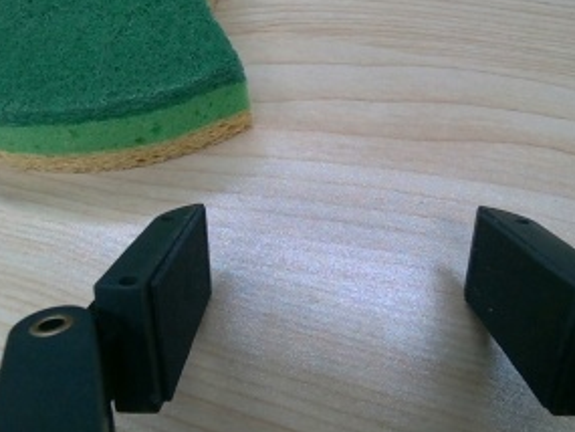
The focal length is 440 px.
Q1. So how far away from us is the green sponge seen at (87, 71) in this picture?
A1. 107 mm

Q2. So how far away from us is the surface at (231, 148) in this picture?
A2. 130 mm

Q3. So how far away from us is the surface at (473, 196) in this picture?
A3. 120 mm

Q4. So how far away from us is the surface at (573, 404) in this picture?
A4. 68 mm

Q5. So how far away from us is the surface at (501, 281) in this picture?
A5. 82 mm

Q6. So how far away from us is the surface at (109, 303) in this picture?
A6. 66 mm

